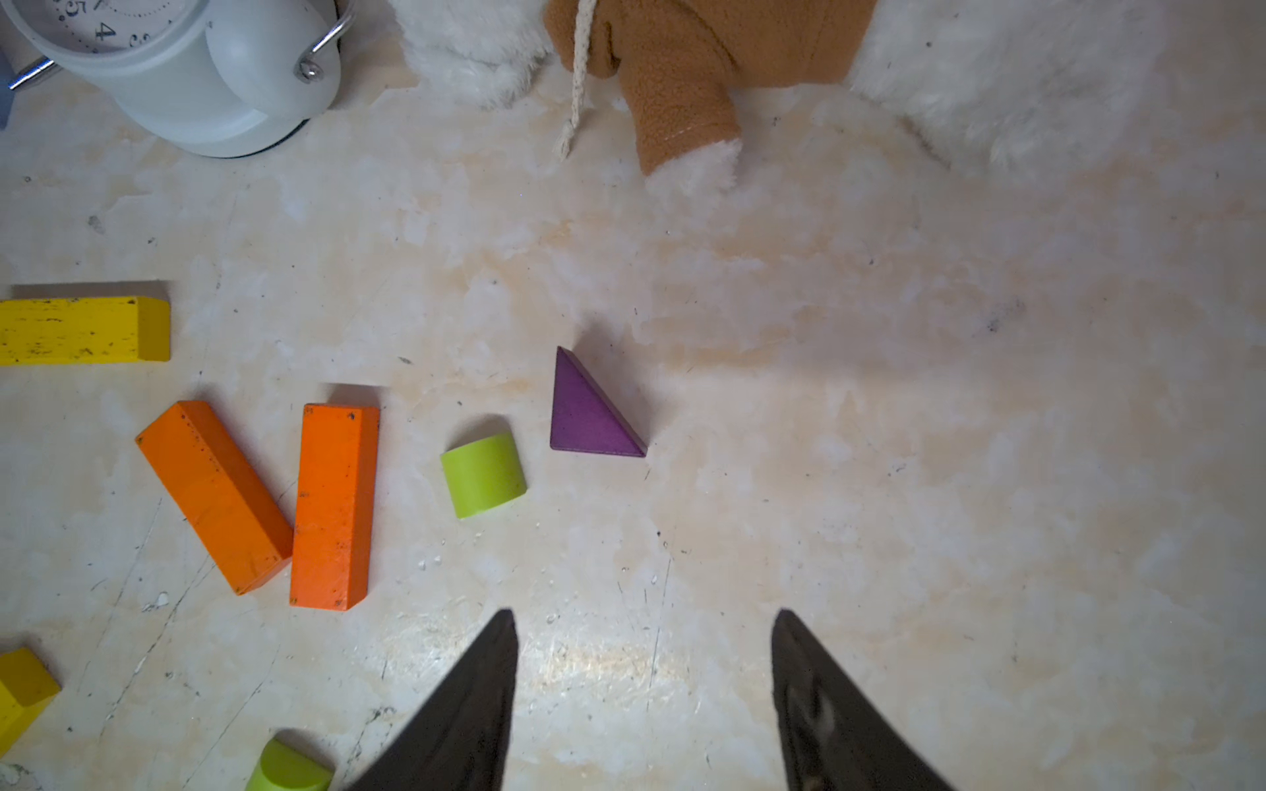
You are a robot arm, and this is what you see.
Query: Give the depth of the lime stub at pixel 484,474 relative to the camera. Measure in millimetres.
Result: 209 millimetres
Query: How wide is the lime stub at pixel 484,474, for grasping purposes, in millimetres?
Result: 34 millimetres
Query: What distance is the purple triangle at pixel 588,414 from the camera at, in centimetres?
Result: 19.4 centimetres
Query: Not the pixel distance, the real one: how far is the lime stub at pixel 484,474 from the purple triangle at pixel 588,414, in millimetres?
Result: 59 millimetres
